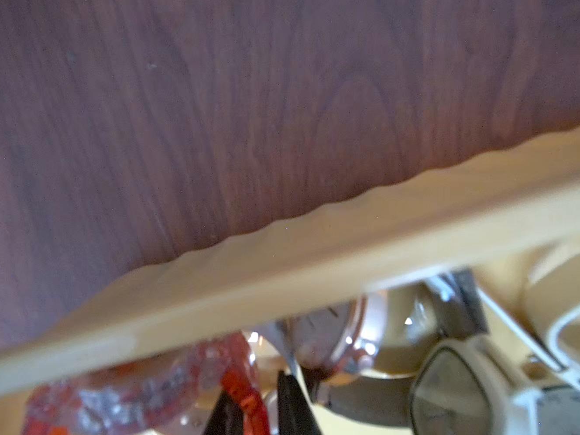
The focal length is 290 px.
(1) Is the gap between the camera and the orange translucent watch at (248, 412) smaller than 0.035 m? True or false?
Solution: false
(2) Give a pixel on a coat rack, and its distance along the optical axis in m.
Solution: I can't find the coat rack in this picture.
